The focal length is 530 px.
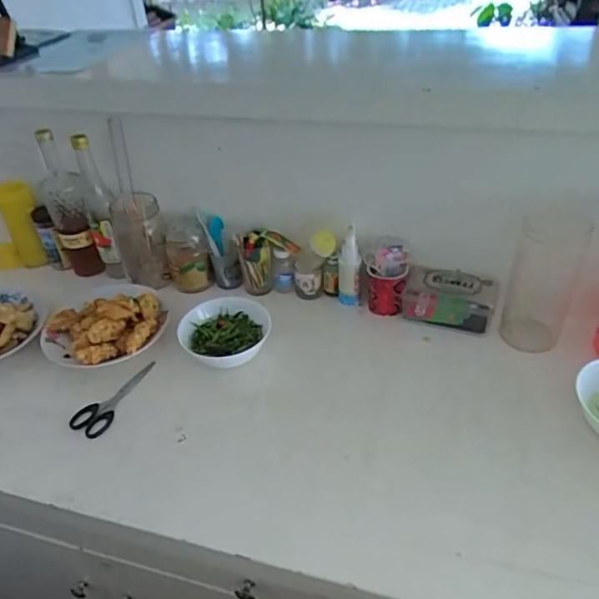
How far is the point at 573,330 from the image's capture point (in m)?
0.83

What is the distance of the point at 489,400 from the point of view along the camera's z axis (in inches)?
29.68

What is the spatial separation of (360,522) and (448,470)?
0.431 feet

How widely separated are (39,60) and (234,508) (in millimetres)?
854

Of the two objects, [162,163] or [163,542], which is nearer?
[163,542]

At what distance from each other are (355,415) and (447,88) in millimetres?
617

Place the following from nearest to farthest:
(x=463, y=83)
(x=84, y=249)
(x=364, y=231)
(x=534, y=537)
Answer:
(x=534, y=537) → (x=463, y=83) → (x=84, y=249) → (x=364, y=231)

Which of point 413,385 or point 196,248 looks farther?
point 196,248

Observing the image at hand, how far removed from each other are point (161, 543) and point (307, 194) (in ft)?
2.42

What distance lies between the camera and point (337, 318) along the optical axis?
37.03 inches

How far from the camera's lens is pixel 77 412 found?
78.0 centimetres

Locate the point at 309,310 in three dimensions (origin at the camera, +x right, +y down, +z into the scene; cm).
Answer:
(1.9, 2.1, 97.7)

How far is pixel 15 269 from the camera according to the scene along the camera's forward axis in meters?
1.12

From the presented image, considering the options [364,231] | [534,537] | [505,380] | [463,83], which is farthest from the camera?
[364,231]

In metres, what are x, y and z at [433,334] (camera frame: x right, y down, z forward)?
(0.224, 0.059, 0.885)

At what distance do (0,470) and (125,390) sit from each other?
7.52 inches

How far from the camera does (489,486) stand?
2.117 feet

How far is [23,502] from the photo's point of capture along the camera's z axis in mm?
685

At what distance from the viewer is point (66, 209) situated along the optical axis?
1015 mm

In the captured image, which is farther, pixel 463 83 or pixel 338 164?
pixel 338 164

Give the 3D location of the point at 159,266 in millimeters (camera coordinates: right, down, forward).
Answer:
(-271, -64, 1025)

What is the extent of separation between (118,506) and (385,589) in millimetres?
333

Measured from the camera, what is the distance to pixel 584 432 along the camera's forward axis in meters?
0.71
